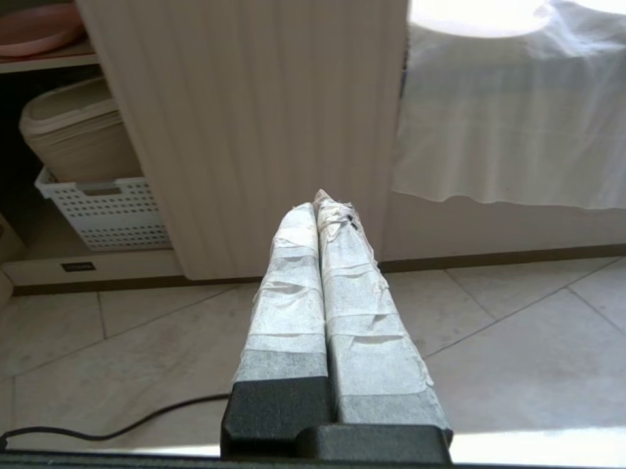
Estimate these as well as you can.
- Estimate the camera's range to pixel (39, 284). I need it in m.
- 0.889 m
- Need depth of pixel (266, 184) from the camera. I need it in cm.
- 70.3 cm
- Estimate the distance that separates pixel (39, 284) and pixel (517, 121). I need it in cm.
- 99.6 cm
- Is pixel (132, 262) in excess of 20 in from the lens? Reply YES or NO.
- YES
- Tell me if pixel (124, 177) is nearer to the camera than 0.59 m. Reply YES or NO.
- NO
